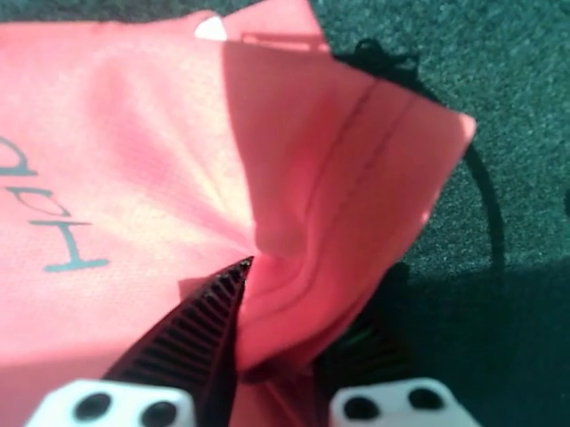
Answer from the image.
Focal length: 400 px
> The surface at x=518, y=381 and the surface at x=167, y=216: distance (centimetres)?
It comes to 14 centimetres.
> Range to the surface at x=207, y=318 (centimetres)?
Its depth is about 10 centimetres.
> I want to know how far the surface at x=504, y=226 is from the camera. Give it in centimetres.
The camera is 11 centimetres from the surface at x=504, y=226.
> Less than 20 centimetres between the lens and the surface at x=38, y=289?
yes
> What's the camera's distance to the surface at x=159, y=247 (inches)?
I'd estimate 4 inches.
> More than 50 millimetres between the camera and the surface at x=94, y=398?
yes
